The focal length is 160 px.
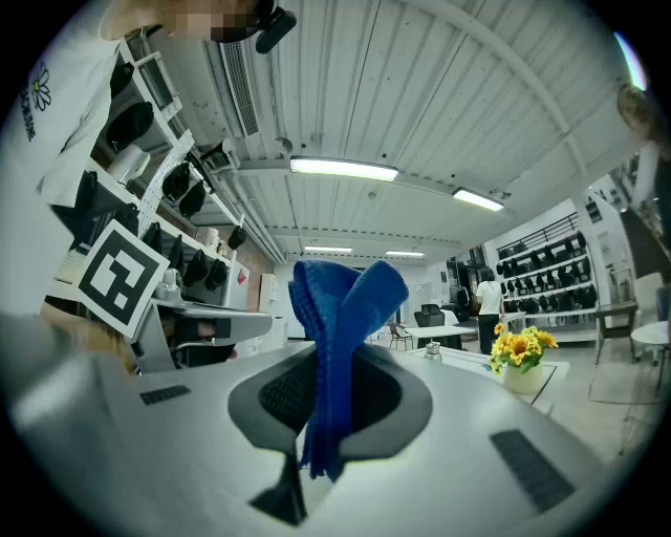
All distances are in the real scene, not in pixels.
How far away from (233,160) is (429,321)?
3398 millimetres

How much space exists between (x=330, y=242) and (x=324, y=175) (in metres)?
2.331

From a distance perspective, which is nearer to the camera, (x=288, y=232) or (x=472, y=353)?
(x=472, y=353)

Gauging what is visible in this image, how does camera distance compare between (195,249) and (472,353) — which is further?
(195,249)

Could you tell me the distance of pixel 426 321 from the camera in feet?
7.061

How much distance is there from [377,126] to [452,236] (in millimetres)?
3756

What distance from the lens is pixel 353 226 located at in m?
3.535

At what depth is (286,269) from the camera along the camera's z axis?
494.9 cm

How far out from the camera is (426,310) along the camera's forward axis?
218.1 cm

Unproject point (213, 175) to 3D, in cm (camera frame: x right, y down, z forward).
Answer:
(-148.5, -106.0, 144.8)

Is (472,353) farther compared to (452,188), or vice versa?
(452,188)

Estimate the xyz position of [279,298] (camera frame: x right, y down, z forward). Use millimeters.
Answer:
(-1808, 1062, 4678)

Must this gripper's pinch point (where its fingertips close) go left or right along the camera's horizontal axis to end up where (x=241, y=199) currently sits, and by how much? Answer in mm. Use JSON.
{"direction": "left", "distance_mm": 1454}

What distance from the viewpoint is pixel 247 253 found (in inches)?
120.49

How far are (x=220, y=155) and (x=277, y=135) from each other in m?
0.698

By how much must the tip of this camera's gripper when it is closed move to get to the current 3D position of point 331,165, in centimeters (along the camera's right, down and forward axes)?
(-5.4, -110.8, 141.0)

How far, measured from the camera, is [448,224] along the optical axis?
3.262m

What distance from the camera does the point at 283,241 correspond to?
4.201m

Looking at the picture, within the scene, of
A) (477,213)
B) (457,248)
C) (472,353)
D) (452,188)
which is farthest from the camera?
(457,248)

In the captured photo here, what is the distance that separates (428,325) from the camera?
83.19 inches

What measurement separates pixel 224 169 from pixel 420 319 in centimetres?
336.4

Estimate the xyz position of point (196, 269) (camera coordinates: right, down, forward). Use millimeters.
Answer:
(-981, 33, 882)

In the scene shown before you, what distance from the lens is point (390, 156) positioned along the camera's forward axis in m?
1.763

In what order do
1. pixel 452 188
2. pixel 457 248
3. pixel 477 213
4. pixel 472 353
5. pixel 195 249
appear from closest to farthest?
pixel 472 353
pixel 195 249
pixel 452 188
pixel 477 213
pixel 457 248

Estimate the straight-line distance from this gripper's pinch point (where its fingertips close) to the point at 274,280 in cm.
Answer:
432.4

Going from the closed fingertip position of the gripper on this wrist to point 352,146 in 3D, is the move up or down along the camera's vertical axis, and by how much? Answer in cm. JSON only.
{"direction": "up", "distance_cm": 148.4}

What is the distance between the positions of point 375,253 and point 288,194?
3319mm
